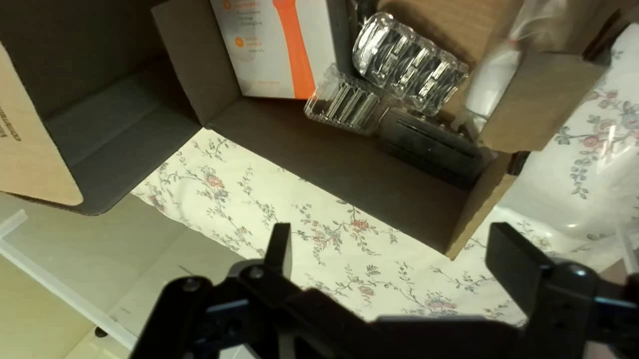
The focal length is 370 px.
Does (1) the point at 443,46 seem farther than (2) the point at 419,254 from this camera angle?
No

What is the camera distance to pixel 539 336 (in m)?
0.076

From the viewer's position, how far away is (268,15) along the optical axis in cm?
29.8

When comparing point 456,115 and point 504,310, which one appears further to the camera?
point 504,310

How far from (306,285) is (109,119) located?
0.911ft

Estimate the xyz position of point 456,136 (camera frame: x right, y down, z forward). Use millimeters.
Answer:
(117, -40, 320)

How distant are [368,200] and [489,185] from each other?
0.092 meters

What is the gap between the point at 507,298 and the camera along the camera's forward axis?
415mm

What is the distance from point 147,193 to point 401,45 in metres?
0.569

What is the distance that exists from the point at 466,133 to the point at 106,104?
0.306 metres

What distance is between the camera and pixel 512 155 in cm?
23.1

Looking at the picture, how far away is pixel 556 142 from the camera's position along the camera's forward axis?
0.292m

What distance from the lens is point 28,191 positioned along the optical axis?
0.240 meters

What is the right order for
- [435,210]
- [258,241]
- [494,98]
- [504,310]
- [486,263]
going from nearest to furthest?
[486,263] < [494,98] < [435,210] < [504,310] < [258,241]

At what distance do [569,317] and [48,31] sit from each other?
333 millimetres

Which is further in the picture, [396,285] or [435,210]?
[396,285]

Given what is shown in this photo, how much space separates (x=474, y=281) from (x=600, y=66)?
310 millimetres

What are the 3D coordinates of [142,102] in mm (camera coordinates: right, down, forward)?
(-161, -71, 328)

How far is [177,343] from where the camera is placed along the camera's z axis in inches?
3.26

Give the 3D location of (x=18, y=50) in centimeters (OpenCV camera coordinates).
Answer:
(-20.1, -8.7, 24.3)

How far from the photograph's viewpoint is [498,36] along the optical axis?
0.832 ft

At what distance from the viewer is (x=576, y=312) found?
86mm

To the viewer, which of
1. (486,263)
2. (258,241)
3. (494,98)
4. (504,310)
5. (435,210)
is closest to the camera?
(486,263)
